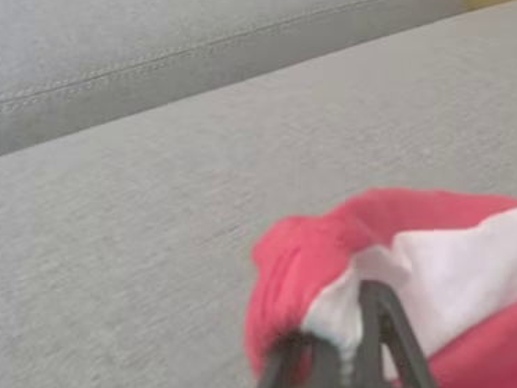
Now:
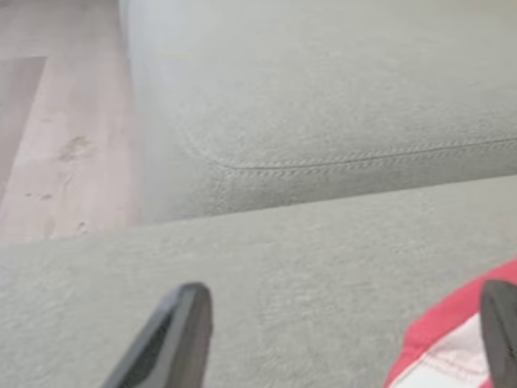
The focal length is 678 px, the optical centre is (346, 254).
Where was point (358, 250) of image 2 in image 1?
[94, 201]
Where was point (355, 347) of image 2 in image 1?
[108, 305]
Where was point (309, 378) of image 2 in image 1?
[70, 346]
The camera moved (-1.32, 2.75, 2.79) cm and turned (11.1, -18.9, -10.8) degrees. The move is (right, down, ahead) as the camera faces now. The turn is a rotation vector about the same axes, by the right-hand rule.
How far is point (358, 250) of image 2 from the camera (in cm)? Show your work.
In image 1: (94, 201)
Lens distortion: small
With the camera's turn undone = (94, 201) rotated by (-11.1, 18.9, 10.8) degrees = (329, 309)
Parallax in y = 309 - 250 = 59 px
Pixels from centre = 309 - 254 = 55 px
Depth = (focal length * move down - pixels from centre * move ahead) / parallax = (678 * 2.75 - 55 * 2.79) / 59 = (1864.5 - 153.45) / 59 = 1711.05 / 59 = 29.0 cm
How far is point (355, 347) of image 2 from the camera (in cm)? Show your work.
In image 1: (108, 305)
Lens distortion: small
With the camera's turn undone = (108, 305) rotated by (-11.1, 18.9, 10.8) degrees = (320, 410)
Parallax in y = 410 - 347 = 63 px
Pixels from centre = 410 - 254 = 156 px
Depth = (focal length * move down - pixels from centre * move ahead) / parallax = (678 * 2.75 - 156 * 2.79) / 63 = (1864.5 - 435.24) / 63 = 1429.26 / 63 = 22.7 cm
